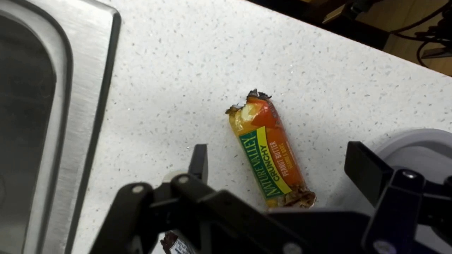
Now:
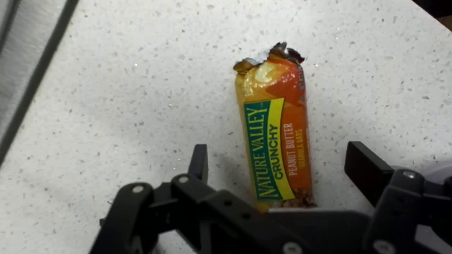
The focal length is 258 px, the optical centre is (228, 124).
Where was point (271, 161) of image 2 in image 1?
[268, 169]
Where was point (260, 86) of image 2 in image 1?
[246, 121]
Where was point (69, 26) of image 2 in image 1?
[105, 113]
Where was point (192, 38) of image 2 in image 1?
[191, 98]
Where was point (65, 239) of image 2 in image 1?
out of view
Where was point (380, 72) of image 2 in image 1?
[329, 87]
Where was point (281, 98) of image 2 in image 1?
[263, 126]
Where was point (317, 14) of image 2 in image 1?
[273, 60]
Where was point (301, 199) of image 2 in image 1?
[296, 190]
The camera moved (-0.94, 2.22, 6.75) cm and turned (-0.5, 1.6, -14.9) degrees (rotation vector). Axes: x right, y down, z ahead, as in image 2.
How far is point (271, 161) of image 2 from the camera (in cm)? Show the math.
Match in image 1: (268, 169)
Lens distortion: small
Without the rotation = (268, 169) rotated by (0.5, -1.6, 14.9) degrees = (248, 174)
Parallax in x = 248 - 271 = -23 px
Pixels from centre = 248 - 228 = 20 px
Depth = (focal length * move right - pixels from centre * move ahead) / parallax = (258 * (-0.94) - 20 * 6.75) / (-23) = (-242.52 - 135) / (-23) = -377.52 / (-23) = 16.4 cm
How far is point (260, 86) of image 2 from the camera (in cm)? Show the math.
Match in image 1: (246, 121)
Lens distortion: small
Without the rotation = (246, 121) rotated by (0.5, -1.6, 14.9) degrees = (239, 123)
Parallax in y = 123 - 86 = 37 px
Pixels from centre = 123 - 124 = -1 px
Depth = (focal length * move down - pixels from centre * move ahead) / parallax = (258 * 2.22 - (-1) * 6.75) / 37 = (572.76 - (-6.75)) / 37 = 579.51 / 37 = 15.7 cm
